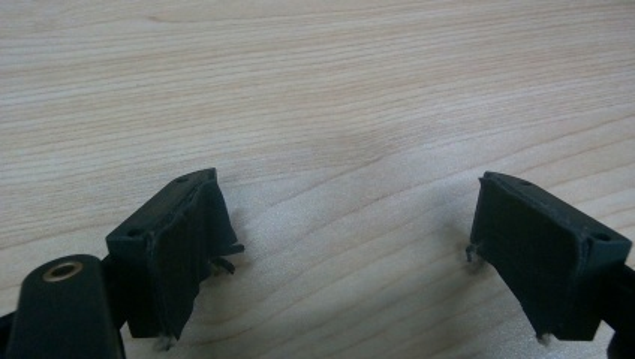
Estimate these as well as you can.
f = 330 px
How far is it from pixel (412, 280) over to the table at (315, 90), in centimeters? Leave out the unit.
8.4
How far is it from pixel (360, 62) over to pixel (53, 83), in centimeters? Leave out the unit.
13.2
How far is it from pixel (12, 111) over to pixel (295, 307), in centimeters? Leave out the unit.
13.8
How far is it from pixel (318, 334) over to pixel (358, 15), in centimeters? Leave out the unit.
14.0
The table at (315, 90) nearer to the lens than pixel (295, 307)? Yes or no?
No
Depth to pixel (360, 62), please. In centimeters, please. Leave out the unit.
14.4
